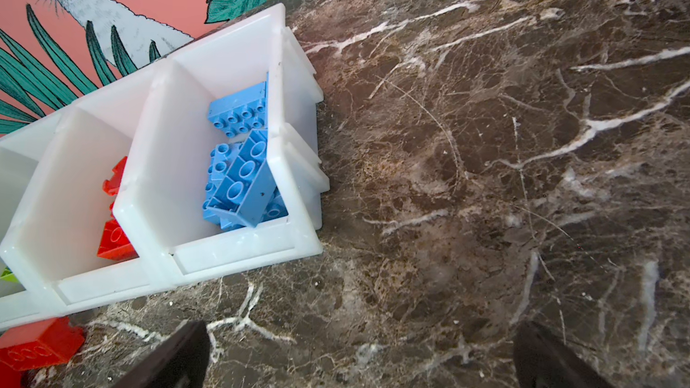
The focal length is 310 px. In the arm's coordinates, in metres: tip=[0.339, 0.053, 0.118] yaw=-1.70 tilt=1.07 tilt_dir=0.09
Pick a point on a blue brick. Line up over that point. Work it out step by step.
Blue brick: pixel (239, 201)
Spot straight below the gripper: (421, 351)
Error right in the picture ≈ -0.099 m
Error up in the picture ≈ 0.080 m
Picture right, in the arm's axes = (cos(yaw), sin(yaw)) = (cos(-1.70), sin(-1.70)) = (-0.129, -0.992)
Picture up, in the arm's axes = (-sin(yaw), cos(yaw)) = (0.992, -0.129)
Move = error right × picture right + error up × picture up = -0.099 × (-0.129, -0.992) + 0.080 × (0.992, -0.129) = (0.092, 0.088) m
Goal = tip + move = (0.339, 0.053) + (0.092, 0.088) = (0.431, 0.141) m
Distance to move = √(0.092² + 0.088²) = 0.127 m
Lined up already (within 0.02 m)? 0.127 ≥ 0.02, so no
